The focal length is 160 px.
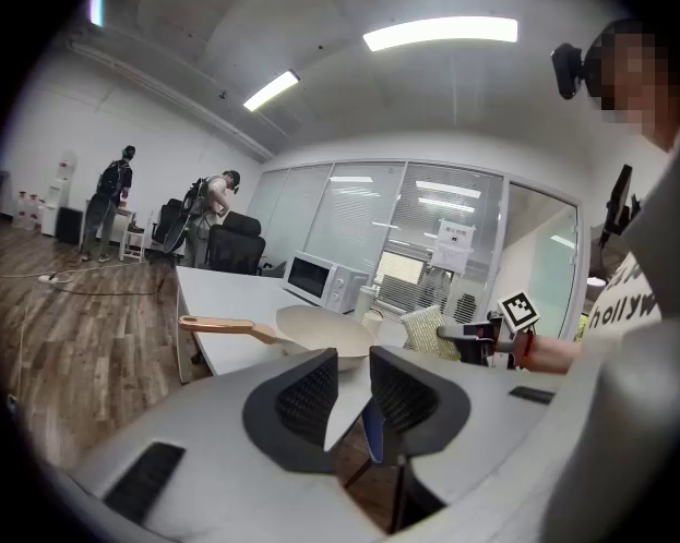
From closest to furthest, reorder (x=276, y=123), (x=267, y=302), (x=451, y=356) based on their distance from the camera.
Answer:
1. (x=451, y=356)
2. (x=267, y=302)
3. (x=276, y=123)

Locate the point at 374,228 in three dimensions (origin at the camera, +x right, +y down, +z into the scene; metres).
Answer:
(0.381, -0.473, 1.737)

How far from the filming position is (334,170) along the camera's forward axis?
7.112 feet

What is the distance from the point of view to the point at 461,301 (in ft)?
3.968

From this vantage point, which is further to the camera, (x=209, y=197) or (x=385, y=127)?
(x=385, y=127)

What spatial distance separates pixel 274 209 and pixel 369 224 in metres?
1.927

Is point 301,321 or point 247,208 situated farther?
point 247,208

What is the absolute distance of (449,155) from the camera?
1.354 metres

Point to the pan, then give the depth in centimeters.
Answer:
(322,334), 58.3 centimeters

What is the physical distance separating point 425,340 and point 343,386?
22.1 cm

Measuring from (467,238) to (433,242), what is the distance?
0.315 m

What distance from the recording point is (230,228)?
1.269 metres

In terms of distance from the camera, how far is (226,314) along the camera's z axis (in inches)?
19.76

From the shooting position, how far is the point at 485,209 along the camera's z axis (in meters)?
1.149

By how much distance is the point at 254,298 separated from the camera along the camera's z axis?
735mm

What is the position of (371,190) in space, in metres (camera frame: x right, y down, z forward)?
(0.374, -0.976, 1.818)

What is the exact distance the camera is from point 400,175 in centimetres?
164.5

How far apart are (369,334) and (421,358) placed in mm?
470
